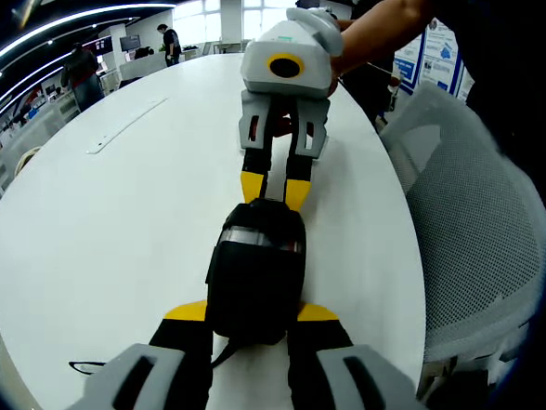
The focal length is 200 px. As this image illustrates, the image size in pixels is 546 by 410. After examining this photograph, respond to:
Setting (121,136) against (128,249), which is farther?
(121,136)

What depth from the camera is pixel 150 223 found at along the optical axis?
18.7 centimetres

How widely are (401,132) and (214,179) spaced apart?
0.40 metres

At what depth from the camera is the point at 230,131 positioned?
1.065 ft

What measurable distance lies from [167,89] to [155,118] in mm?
295

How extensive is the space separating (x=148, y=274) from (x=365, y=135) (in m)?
0.44

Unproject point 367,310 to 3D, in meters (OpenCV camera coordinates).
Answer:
(0.089, 0.096, 0.147)

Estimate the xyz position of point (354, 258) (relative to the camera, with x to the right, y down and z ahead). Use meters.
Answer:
(0.083, 0.054, 0.183)

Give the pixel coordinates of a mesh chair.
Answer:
[472,220]

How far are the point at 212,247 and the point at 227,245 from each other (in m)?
0.10

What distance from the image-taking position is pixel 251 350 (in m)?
0.12

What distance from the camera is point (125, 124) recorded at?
36.1 centimetres

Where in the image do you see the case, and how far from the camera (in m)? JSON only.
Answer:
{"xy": [256, 267], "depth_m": 0.089}

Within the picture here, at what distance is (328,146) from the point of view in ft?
1.04

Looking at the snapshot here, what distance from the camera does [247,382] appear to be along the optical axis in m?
0.10

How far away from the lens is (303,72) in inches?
5.40

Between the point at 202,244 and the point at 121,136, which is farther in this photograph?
the point at 121,136

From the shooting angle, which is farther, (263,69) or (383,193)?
(383,193)

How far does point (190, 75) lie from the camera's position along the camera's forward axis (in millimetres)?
696
